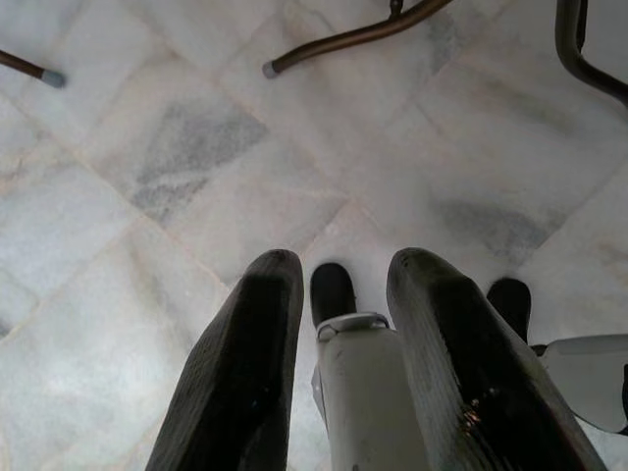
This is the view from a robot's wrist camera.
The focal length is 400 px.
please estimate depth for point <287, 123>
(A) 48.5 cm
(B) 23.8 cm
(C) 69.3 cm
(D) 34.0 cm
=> (C)
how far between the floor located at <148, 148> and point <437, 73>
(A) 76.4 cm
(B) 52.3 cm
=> (B)
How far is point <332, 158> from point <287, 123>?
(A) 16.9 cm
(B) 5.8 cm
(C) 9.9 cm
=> (C)
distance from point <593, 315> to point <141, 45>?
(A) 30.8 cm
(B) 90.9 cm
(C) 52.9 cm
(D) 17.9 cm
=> (B)
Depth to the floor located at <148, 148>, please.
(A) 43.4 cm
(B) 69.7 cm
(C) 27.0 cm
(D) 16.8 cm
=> (B)
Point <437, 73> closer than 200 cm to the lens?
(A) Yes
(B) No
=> (A)
